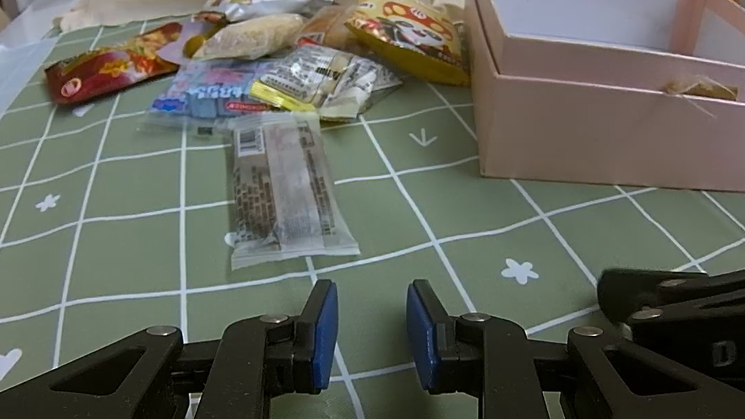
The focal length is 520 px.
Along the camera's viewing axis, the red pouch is 0.321 m out.
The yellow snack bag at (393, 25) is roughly 0.072 m across.
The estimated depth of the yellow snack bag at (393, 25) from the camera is 0.301 m.
